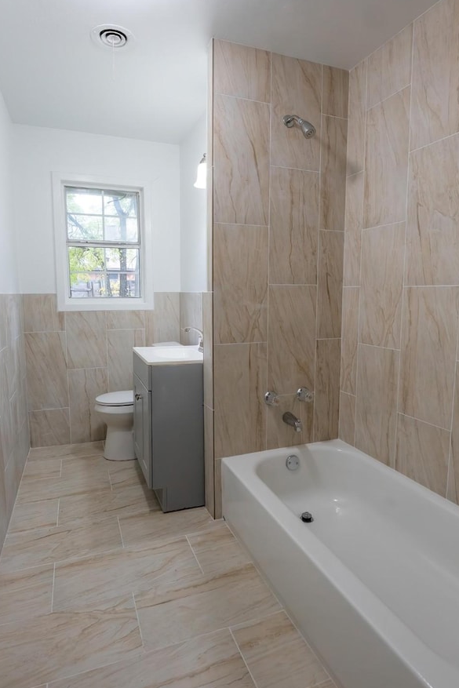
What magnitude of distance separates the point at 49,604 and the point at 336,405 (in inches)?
69.4

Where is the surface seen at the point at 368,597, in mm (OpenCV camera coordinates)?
(414, 755, 1180)

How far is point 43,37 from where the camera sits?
1.92 m

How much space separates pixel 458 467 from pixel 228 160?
5.91ft

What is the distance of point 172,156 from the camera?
344 cm

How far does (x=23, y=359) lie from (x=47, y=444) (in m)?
0.77

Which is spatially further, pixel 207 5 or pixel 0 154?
pixel 0 154

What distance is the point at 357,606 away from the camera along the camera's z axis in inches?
45.2

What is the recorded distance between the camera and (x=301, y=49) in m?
2.04

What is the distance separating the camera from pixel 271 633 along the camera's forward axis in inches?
58.4

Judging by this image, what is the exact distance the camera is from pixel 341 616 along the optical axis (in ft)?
3.95

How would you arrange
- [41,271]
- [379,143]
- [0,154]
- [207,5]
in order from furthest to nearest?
1. [41,271]
2. [0,154]
3. [379,143]
4. [207,5]

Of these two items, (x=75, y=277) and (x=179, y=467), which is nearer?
(x=179, y=467)

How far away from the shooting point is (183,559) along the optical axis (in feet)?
6.21

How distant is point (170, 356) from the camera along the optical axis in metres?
2.42

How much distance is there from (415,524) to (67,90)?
3.13 m

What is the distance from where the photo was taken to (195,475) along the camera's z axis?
233 cm

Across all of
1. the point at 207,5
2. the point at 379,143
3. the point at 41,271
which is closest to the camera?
the point at 207,5

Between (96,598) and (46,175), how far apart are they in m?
2.92

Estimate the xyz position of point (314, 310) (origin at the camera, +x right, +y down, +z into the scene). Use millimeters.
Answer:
(498, -198, 2311)

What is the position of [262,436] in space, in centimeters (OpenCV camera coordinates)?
(19, 53, 226)

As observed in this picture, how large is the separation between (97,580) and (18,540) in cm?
57

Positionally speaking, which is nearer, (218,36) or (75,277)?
(218,36)
